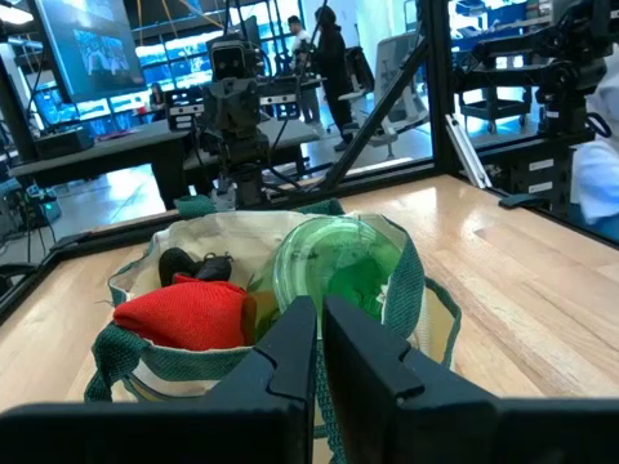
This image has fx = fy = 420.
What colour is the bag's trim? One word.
Green

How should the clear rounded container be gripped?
Gently, without squeezing hard

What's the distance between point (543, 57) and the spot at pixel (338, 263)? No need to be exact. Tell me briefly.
86cm

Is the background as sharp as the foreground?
No, it's somewhat softer

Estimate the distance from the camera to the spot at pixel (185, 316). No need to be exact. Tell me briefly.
I'd estimate 19cm.

